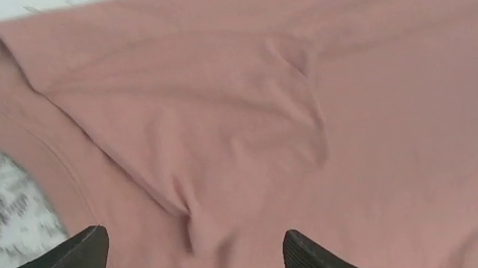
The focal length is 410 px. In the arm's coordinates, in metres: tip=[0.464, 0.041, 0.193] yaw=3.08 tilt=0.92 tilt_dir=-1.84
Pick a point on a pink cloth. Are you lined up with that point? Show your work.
Pink cloth: at (341, 95)
Where the gripper would land if it went straight down: (134, 214)
Gap right in the image: about 0.184 m
Gap up in the image: about 0.108 m
Image right, in the arm's axes = (cos(yaw), sin(yaw)) = (cos(3.08), sin(3.08)) = (-0.998, 0.062)
Image up, in the arm's axes = (-sin(yaw), cos(yaw)) = (-0.062, -0.998)
Move = gap right * image right + gap up * image up = 0.184 * (-0.998, 0.062) + 0.108 * (-0.062, -0.998) = (-0.190, -0.096) m
New position = tip + move = (0.464, 0.041) + (-0.190, -0.096) = (0.274, -0.055) m
Length of the move = sqrt((-0.190)^2 + (-0.096)^2) = 0.213 m
Lined up (within 0.02 m)? 0.213 >= 0.02, so no
